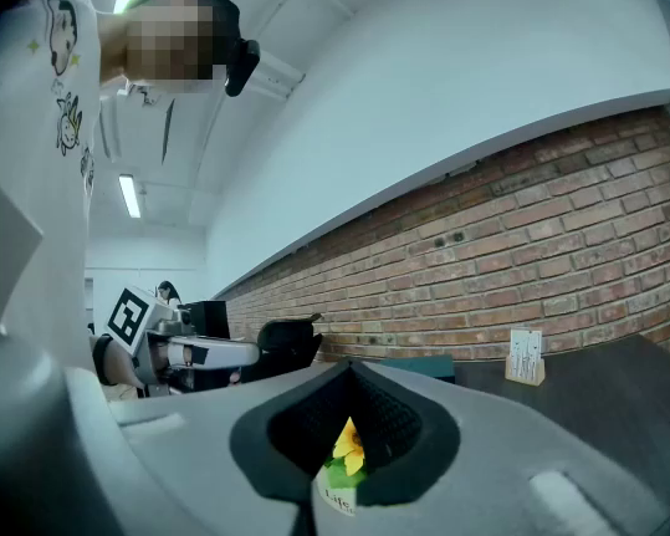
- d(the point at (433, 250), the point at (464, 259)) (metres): 0.116
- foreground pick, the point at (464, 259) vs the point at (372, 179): point at (464, 259)
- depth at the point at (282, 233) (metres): 1.140
